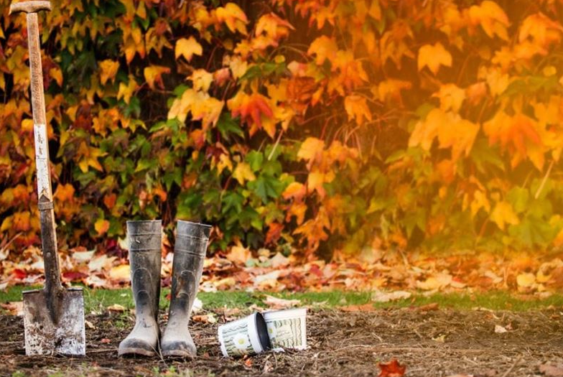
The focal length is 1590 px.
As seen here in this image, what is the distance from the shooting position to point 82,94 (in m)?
10.2

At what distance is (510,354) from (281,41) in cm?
488

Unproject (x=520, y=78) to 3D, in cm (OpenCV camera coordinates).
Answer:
(124, -57, 832)

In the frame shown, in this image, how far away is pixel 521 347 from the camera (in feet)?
17.7

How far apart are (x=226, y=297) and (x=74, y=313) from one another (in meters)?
2.25

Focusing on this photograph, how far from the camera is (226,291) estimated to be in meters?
8.03

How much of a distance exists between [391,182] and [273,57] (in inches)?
43.2

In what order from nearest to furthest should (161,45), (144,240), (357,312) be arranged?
(144,240)
(357,312)
(161,45)

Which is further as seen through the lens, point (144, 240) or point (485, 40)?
point (485, 40)

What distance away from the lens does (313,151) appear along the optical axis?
30.7 ft

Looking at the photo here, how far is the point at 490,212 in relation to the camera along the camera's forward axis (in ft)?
29.4

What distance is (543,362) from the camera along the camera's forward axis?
15.6ft

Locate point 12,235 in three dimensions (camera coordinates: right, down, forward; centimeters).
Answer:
(-178, 31, 1055)

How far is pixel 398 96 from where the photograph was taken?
9.21 meters

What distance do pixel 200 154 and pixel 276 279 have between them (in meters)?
1.56

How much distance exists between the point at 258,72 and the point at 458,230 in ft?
4.93

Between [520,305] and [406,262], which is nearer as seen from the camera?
[520,305]

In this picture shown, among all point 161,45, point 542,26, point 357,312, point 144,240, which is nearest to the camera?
point 144,240

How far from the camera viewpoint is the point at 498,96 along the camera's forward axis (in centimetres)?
842

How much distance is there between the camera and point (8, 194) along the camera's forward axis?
1050 centimetres

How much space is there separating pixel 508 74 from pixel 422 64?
1.62ft

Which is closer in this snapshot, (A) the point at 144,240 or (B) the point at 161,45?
(A) the point at 144,240

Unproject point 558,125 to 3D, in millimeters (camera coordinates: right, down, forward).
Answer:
(1478, -337, 8527)
